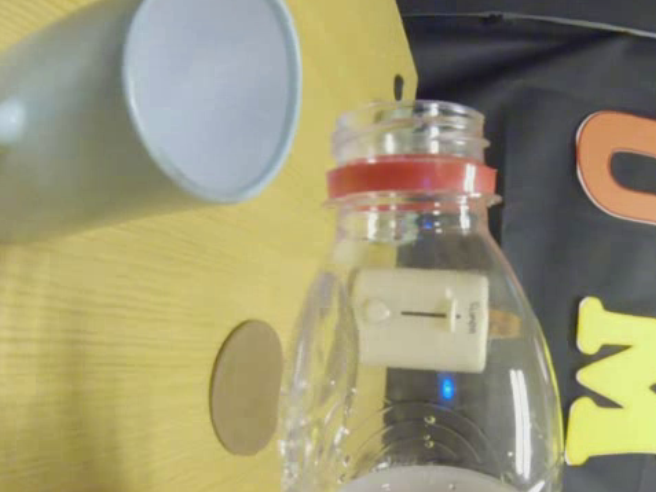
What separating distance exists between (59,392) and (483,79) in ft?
3.44

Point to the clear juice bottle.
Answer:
[422, 395]

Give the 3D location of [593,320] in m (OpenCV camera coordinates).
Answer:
(0.496, 0.142, 0.734)

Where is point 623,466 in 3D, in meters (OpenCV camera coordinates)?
(0.565, 0.465, 0.628)

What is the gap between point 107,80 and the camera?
103 millimetres

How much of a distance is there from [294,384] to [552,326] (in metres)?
0.79

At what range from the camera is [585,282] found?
0.76m

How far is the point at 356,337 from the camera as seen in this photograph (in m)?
0.08

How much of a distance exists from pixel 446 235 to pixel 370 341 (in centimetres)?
2.8

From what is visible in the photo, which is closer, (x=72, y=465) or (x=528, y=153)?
(x=72, y=465)

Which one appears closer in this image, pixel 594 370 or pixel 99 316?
pixel 99 316

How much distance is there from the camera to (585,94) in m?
0.89

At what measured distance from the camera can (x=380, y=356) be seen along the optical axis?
8.0cm

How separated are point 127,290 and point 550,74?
1043mm

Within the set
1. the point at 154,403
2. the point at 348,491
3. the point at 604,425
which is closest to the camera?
the point at 348,491

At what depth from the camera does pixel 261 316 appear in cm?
38.3

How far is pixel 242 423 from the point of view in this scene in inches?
13.21

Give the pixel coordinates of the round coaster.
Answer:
(245,386)

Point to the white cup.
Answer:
(124, 116)

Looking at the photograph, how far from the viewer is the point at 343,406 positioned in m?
0.08
